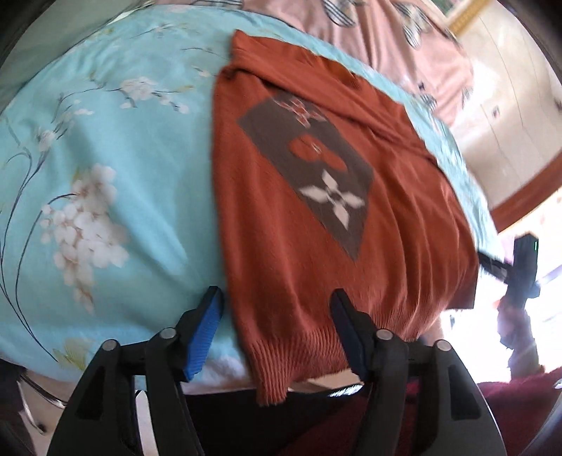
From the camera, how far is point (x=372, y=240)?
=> 17.1 cm
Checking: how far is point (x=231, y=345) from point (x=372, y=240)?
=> 13.7 cm
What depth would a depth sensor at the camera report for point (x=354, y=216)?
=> 17.4 cm
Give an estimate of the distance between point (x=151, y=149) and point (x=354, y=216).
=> 16.3 cm
